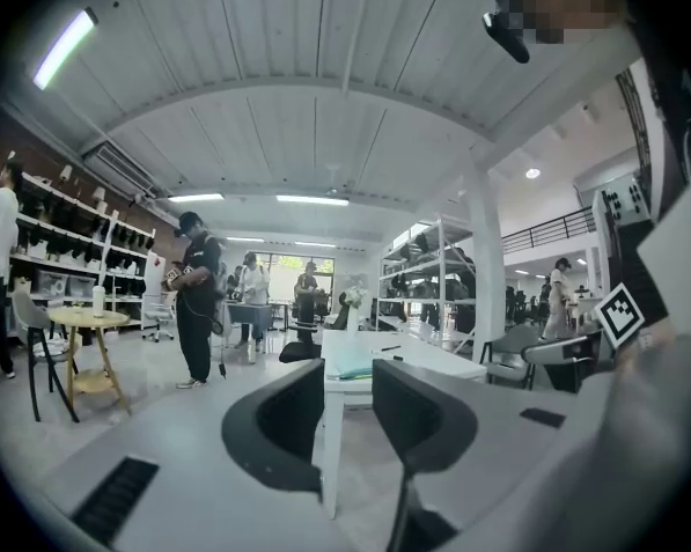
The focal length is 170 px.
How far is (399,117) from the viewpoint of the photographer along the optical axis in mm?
1487

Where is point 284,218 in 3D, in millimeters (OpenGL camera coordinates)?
(-1536, 1453, -4143)

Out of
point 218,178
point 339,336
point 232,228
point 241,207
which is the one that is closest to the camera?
point 339,336

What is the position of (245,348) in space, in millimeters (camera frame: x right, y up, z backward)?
(-1716, -1257, -2660)

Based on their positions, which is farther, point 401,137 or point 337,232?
point 337,232

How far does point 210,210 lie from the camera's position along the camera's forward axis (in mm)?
3485

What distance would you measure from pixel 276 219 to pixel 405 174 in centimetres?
323.0

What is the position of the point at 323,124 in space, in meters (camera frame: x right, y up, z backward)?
(-0.259, 1.762, -1.652)

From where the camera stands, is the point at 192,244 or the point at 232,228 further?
the point at 232,228

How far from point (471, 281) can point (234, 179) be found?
163.51 inches

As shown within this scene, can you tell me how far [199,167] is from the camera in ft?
6.937

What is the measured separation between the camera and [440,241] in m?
1.729

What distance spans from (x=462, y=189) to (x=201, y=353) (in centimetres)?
388.7

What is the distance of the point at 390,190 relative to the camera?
2.905 m

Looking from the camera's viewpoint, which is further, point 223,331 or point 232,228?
point 232,228

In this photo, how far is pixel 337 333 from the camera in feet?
3.639

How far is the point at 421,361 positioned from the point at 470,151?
2619 millimetres

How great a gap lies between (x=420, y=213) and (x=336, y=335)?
2970 millimetres

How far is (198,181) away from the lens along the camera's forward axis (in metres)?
2.446

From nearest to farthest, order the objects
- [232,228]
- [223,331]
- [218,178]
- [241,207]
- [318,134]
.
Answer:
[223,331] < [318,134] < [218,178] < [241,207] < [232,228]

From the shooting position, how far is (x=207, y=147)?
1.766 m

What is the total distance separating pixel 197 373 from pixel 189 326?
1.454ft

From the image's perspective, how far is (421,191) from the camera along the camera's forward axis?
2.832m
